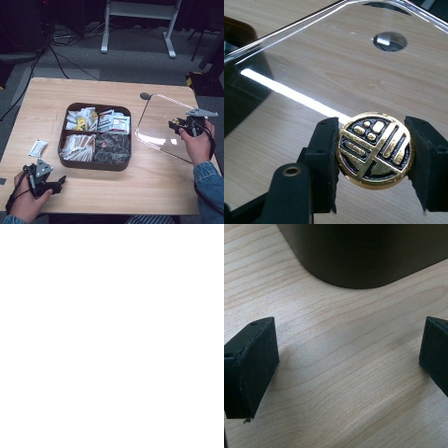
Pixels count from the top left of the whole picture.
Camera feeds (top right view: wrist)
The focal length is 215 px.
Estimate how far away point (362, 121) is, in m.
0.093
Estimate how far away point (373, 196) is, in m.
0.184
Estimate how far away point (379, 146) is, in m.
0.086
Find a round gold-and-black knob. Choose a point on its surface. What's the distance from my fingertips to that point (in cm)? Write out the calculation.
Where the fingertips would meet: at (370, 130), depth: about 11.2 cm
Round gold-and-black knob: at (373, 148), depth: about 8.6 cm
Forward = object depth - fingertip depth = 8.6 - 11.2 = -2.6 cm
Right of the fingertips: about -0.1 cm
Down from the fingertips: about 0.6 cm
Straight-line distance = sqrt(forward^2 + right^2 + down^2) = sqrt((-2.6)^2 + (-0.1)^2 + 0.6^2) = 2.7 cm
